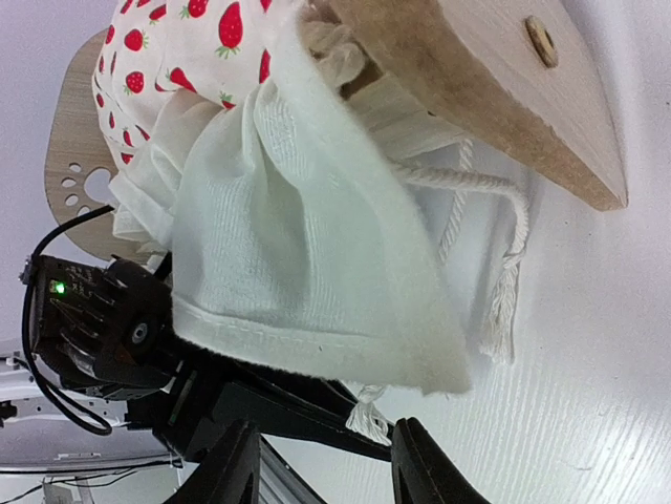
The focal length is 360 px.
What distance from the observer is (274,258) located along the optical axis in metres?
0.096

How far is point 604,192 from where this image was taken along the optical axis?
0.340 feet

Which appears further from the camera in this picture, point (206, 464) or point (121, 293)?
point (121, 293)

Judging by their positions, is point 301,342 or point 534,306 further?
point 534,306

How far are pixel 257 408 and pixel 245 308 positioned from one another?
0.200ft

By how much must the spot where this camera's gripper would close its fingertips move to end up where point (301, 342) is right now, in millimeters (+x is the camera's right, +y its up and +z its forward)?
(-6, 29, -2)

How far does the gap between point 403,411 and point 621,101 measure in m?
0.210

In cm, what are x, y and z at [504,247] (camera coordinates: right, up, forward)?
(8.7, 0.3, 16.3)

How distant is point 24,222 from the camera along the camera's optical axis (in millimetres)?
518

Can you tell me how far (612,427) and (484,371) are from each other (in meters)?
0.074

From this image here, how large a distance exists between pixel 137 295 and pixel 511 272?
0.158 metres

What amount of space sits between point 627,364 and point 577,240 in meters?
0.059

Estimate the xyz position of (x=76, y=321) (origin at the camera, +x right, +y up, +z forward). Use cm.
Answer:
(-6.9, -1.9, 8.1)

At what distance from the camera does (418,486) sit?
2.76 inches

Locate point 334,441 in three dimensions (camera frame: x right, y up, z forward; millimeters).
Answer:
(3, -73, 127)

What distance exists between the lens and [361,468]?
240 mm

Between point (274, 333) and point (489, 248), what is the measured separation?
0.125 m

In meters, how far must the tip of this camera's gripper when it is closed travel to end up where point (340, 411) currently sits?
0.040

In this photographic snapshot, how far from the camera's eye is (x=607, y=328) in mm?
118

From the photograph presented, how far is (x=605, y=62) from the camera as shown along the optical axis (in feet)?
0.374

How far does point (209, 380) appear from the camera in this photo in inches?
5.61

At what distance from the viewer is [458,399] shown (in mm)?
179

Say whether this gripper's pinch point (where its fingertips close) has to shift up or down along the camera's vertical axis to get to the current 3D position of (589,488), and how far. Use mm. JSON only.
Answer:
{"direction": "down", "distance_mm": 56}

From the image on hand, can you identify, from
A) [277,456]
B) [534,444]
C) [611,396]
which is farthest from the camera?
[277,456]

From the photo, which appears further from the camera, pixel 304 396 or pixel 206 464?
pixel 304 396

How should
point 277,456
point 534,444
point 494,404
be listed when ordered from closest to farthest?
point 534,444
point 494,404
point 277,456

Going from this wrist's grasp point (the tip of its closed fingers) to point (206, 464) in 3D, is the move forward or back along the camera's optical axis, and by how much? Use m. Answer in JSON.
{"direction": "back", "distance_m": 0.025}
